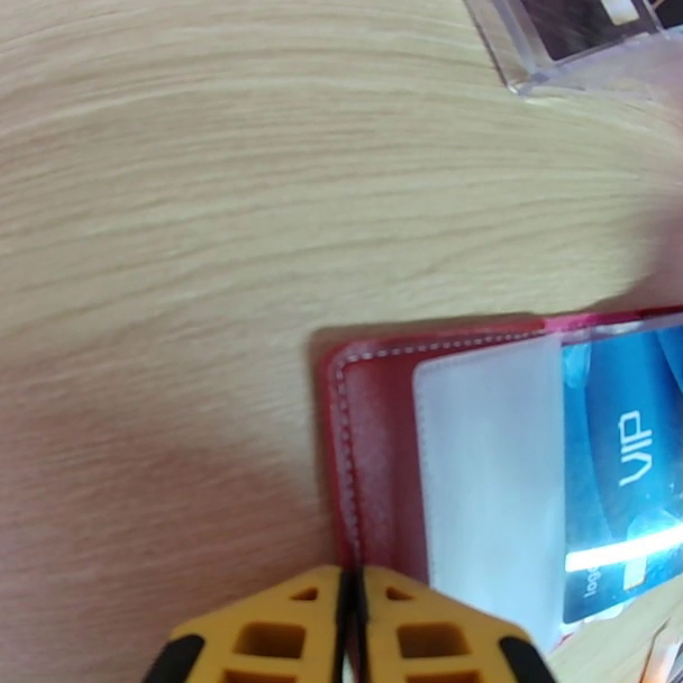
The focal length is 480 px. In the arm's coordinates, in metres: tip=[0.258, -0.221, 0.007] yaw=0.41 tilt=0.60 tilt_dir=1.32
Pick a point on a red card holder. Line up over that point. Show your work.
Red card holder: pixel (363, 378)
Where the gripper would land: (349, 575)
Gap right in the image ≈ 0.001 m
Gap up in the image ≈ 0.043 m
Image right, in the arm's axes = (cos(yaw), sin(yaw)) = (cos(0.41), sin(0.41)) = (0.917, 0.399)
Image up, in the arm's axes = (-sin(yaw), cos(yaw)) = (-0.399, 0.917)
Move = gap right * image right + gap up * image up = 0.001 * (0.917, 0.399) + 0.043 * (-0.399, 0.917) = (-0.016, 0.040) m
Goal = tip + move = (0.258, -0.221) + (-0.016, 0.040) = (0.242, -0.181) m
Length of the move = sqrt((-0.016)^2 + 0.040^2) = 0.043 m
Lined up before moving (within 0.02 m)? 0.043 >= 0.02, so no
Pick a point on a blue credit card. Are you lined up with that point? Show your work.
Blue credit card: pixel (635, 418)
Where the gripper would land: (349, 575)
Gap right in the image ≈ 0.078 m
Gap up in the image ≈ 0.029 m
Image right, in the arm's axes = (cos(yaw), sin(yaw)) = (cos(0.41), sin(0.41)) = (0.917, 0.399)
Image up, in the arm's axes = (-sin(yaw), cos(yaw)) = (-0.399, 0.917)
Move = gap right * image right + gap up * image up = 0.078 * (0.917, 0.399) + 0.029 * (-0.399, 0.917) = (0.060, 0.058) m
Goal = tip + move = (0.258, -0.221) + (0.060, 0.058) = (0.318, -0.163) m
Length of the move = sqrt(0.060^2 + 0.058^2) = 0.083 m
Lined up (within 0.02 m)? 0.083 >= 0.02, so no
